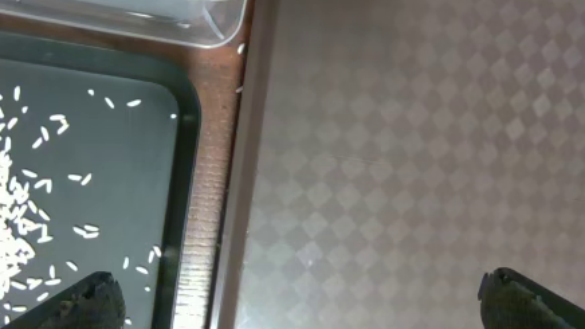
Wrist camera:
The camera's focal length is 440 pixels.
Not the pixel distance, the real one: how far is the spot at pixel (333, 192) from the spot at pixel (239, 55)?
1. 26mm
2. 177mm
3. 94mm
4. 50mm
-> 3
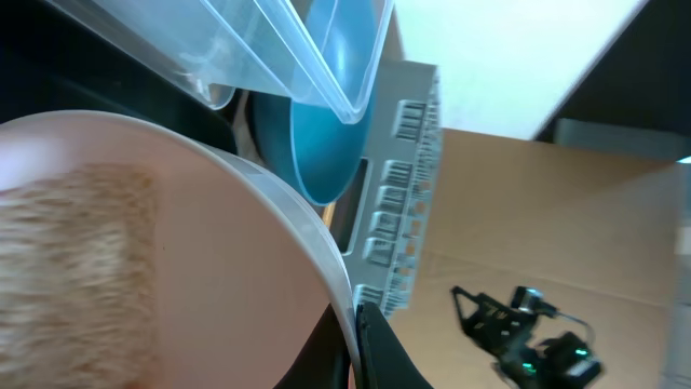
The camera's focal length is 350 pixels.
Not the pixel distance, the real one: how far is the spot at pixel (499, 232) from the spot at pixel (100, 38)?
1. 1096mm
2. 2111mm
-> 1
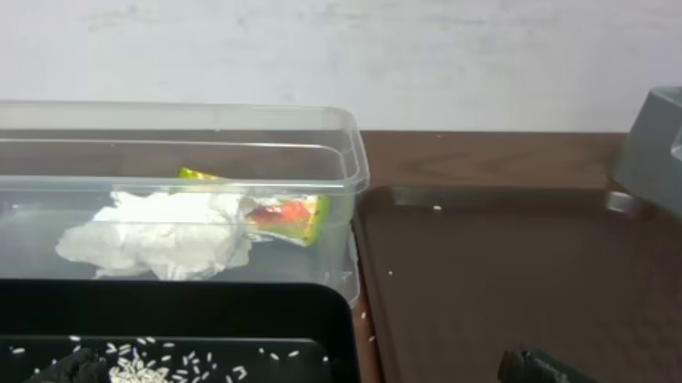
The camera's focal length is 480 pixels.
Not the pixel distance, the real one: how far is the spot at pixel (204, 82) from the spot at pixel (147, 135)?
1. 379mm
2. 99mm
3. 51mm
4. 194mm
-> 4
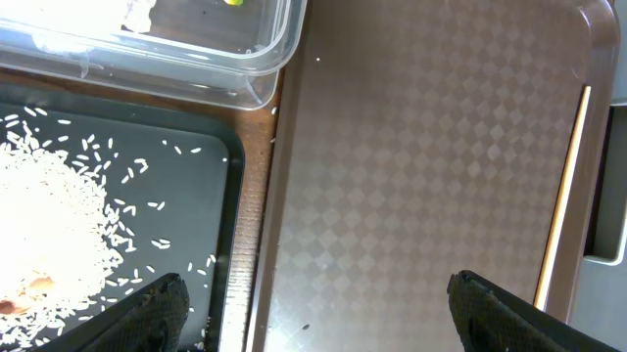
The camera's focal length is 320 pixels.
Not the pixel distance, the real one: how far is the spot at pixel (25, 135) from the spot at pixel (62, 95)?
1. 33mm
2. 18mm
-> 1
